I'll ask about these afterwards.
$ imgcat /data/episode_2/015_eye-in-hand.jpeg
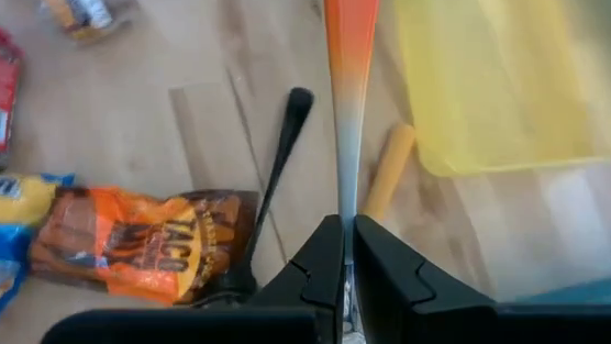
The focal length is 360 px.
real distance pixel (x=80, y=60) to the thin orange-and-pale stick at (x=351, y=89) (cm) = 24
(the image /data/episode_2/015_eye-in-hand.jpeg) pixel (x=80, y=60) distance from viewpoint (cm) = 26
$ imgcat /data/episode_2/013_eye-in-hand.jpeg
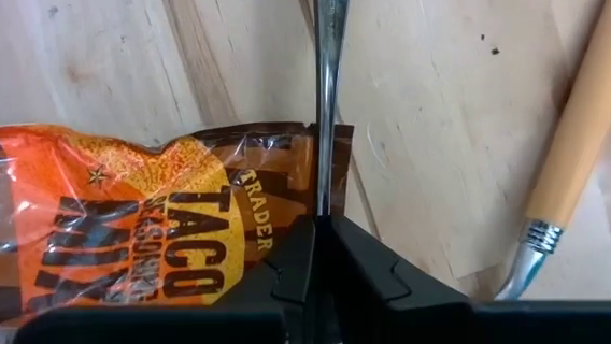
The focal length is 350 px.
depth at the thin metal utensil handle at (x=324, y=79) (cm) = 11
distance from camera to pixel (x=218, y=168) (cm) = 11
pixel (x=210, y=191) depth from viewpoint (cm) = 11
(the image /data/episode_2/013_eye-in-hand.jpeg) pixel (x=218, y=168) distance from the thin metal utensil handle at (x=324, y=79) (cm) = 4
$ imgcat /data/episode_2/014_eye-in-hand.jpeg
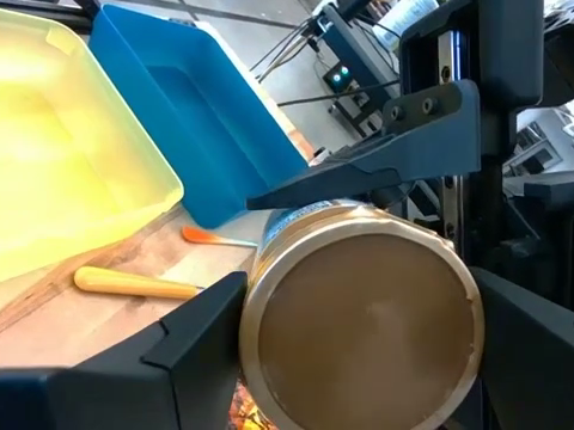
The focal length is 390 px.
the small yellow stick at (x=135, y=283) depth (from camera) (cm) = 32
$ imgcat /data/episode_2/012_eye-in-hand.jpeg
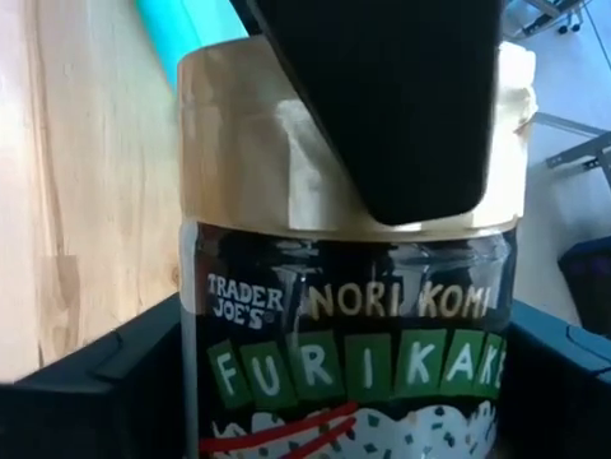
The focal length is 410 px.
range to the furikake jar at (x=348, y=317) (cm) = 6
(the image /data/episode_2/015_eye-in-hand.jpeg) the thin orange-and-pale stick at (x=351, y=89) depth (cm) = 10
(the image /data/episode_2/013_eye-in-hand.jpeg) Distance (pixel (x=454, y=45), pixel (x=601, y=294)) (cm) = 11
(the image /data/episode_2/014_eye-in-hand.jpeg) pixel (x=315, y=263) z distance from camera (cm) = 8
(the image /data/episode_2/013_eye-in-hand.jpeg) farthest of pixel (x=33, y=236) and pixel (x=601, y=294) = pixel (x=601, y=294)
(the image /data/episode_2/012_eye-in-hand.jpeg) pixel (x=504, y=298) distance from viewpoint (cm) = 6
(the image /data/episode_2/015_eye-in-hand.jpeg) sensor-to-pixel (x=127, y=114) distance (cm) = 25
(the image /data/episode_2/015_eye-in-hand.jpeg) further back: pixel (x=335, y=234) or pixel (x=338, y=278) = pixel (x=335, y=234)
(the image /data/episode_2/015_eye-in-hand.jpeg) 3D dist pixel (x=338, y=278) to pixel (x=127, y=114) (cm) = 23
